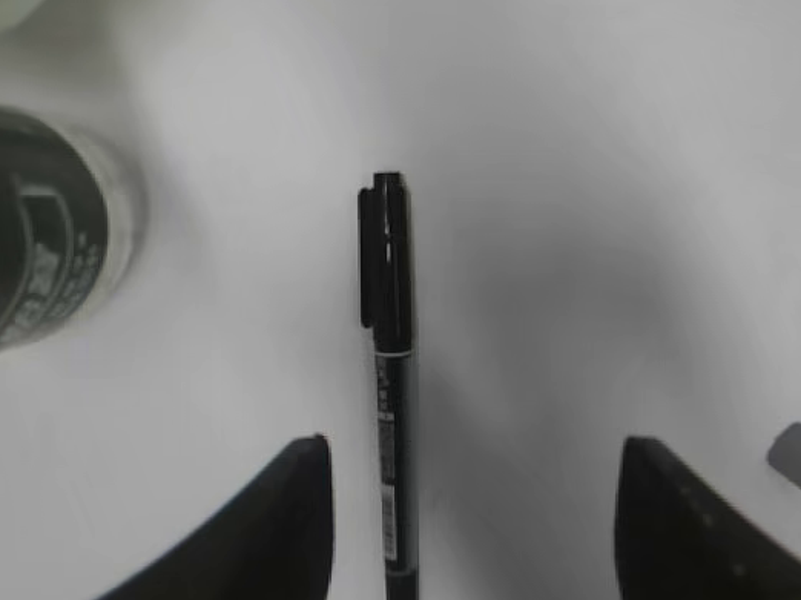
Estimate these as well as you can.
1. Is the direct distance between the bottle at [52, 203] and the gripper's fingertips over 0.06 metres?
yes
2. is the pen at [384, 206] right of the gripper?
no
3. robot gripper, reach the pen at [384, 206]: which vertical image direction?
up
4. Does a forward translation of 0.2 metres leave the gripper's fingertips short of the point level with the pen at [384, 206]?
no
